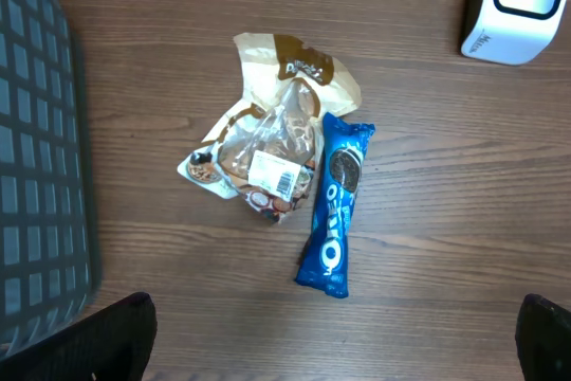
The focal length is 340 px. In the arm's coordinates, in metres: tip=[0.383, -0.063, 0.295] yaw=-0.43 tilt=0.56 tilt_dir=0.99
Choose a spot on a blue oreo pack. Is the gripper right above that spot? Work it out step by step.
Blue oreo pack: at (324, 269)
Spot straight below the gripper: (306, 245)
Error right in the image ≈ 0.018 m
Error up in the image ≈ -0.023 m
Image right, in the arm's axes = (cos(yaw), sin(yaw)) = (cos(-0.43), sin(-0.43)) = (0.909, -0.417)
Image up, in the arm's axes = (-sin(yaw), cos(yaw)) = (0.417, 0.909)
Move = error right × image right + error up × image up = 0.018 × (0.909, -0.417) + (-0.023) × (0.417, 0.909) = (0.007, -0.028) m
Target = tip + move = (0.383, -0.063) + (0.007, -0.028) = (0.390, -0.091) m
Distance to move = √(0.007² + (-0.028)²) = 0.029 m
Lined up (within 0.02 m)? 0.029 ≥ 0.02, so no
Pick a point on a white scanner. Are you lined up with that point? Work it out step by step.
White scanner: at (512, 25)
Spot straight below the gripper: (306, 245)
Error right in the image ≈ 0.217 m
Error up in the image ≈ 0.238 m
Image right, in the arm's axes = (cos(yaw), sin(yaw)) = (cos(-0.43), sin(-0.43)) = (0.909, -0.417)
Image up, in the arm's axes = (-sin(yaw), cos(yaw)) = (0.417, 0.909)
Move = error right × image right + error up × image up = 0.217 × (0.909, -0.417) + 0.238 × (0.417, 0.909) = (0.296, 0.126) m
Target = tip + move = (0.383, -0.063) + (0.296, 0.126) = (0.679, 0.063) m
Distance to move = √(0.296² + 0.126²) = 0.322 m
Lined up (within 0.02 m)? 0.322 ≥ 0.02, so no
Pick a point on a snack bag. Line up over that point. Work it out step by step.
Snack bag: at (253, 163)
Spot straight below the gripper: (306, 245)
Error right in the image ≈ -0.055 m
Error up in the image ≈ 0.085 m
Image right, in the arm's axes = (cos(yaw), sin(yaw)) = (cos(-0.43), sin(-0.43)) = (0.909, -0.417)
Image up, in the arm's axes = (-sin(yaw), cos(yaw)) = (0.417, 0.909)
Move = error right × image right + error up × image up = -0.055 × (0.909, -0.417) + 0.085 × (0.417, 0.909) = (-0.015, 0.100) m
Target = tip + move = (0.383, -0.063) + (-0.015, 0.100) = (0.368, 0.037) m
Distance to move = √((-0.015)² + 0.100²) = 0.101 m
Already lined up (within 0.02 m)? 0.101 ≥ 0.02, so no
